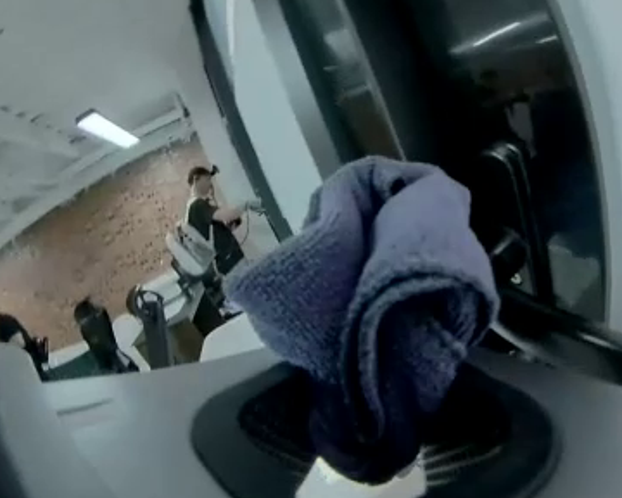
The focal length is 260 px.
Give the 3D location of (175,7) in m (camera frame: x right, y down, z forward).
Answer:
(-1.033, -1.537, 1.296)

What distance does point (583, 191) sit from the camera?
6.9 centimetres

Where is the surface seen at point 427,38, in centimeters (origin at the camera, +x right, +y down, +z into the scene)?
(5.3, -10.5, 9.5)

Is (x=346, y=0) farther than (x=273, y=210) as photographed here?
No

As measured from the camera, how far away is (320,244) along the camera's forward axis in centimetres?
8.8

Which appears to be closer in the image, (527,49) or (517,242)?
(527,49)

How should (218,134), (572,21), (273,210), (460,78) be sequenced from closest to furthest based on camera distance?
(572,21) → (460,78) → (273,210) → (218,134)

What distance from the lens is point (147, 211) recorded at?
3.603 m

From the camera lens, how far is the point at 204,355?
163.6 centimetres

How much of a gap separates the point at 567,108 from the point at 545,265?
3.26 inches

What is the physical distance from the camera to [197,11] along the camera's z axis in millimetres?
1302

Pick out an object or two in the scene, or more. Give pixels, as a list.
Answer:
- bunched blue-grey cloth (375,286)

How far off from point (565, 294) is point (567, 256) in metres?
0.023

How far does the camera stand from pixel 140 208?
3576 millimetres

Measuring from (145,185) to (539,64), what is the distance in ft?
14.144

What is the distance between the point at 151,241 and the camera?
368.8 cm

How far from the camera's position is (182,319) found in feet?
5.977

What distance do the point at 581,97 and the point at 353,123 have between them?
0.407 feet
